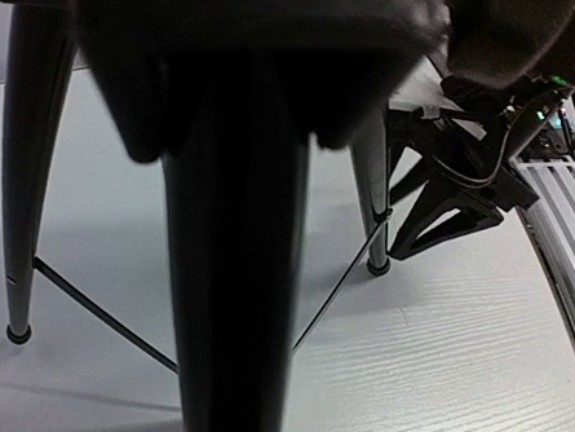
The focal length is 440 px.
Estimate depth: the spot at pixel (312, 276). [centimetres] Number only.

34.1

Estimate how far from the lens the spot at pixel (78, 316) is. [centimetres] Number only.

30.8

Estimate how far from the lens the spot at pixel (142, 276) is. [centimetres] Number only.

33.4

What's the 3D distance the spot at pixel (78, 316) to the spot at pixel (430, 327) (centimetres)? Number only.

27.2

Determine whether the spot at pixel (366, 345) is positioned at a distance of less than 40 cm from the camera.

Yes

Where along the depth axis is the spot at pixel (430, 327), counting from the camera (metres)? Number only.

0.316

